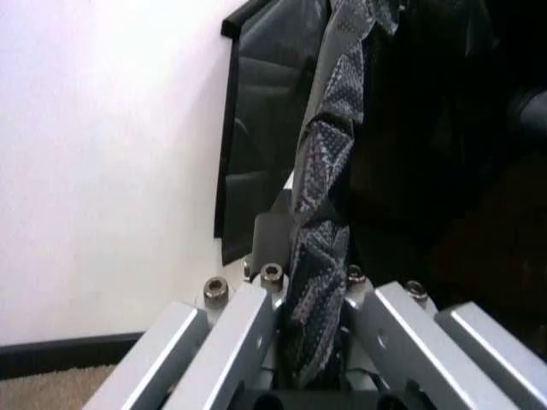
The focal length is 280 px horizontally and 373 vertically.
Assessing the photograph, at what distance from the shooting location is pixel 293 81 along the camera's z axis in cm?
39.5

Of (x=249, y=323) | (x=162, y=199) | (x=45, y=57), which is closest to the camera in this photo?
(x=249, y=323)

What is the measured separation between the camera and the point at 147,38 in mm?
359

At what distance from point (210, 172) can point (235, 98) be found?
0.385 ft

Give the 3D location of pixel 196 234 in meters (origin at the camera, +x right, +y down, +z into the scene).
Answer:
(-0.130, 0.036, 0.479)

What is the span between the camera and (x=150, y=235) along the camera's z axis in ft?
1.485

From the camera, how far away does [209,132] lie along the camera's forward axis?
16.83 inches

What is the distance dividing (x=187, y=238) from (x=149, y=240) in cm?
6.1

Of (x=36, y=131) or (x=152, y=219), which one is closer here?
(x=36, y=131)

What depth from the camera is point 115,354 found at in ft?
1.636

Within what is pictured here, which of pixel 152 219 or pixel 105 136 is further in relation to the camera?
pixel 152 219

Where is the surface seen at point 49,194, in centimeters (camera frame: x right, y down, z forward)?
(-31.1, -1.3, 38.3)

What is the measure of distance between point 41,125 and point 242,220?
280 millimetres

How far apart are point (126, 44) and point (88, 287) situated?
0.967 feet

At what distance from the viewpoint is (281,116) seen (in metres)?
0.404

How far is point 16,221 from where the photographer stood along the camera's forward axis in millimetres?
382

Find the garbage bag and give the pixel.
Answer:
(330, 154)

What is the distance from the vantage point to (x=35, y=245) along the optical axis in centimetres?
40.1
